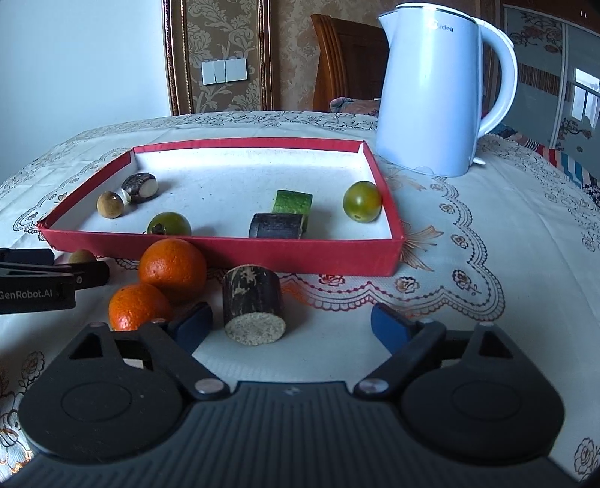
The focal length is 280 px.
Question: Between the spot at pixel (317, 244) and the spot at pixel (409, 261), which is at greater depth?
Answer: spot at pixel (409, 261)

Question: I need to know: is the spot at pixel (334, 95) nearer the camera than the spot at pixel (313, 338) is? Answer yes or no.
Answer: no

Question: Range to the spot at pixel (395, 275), in centimeters? Roughly is fine. Leave out the unit.
Answer: 19

Question: Please report the distance between the lens and the spot at pixel (58, 211). Report lengths in centimeters. Roughly is fine. Leave out the unit.
Answer: 22

Question: How far is the spot at pixel (476, 236) from me, looking through this camera, in centimeters? Roughly is fine. Leave out the unit.
Answer: 22

Question: I'd like to know the distance between the spot at pixel (317, 244) and the spot at pixel (58, 211). Report lengths in centimeters. Roughly is fine. Leave out the unit.
Answer: 27

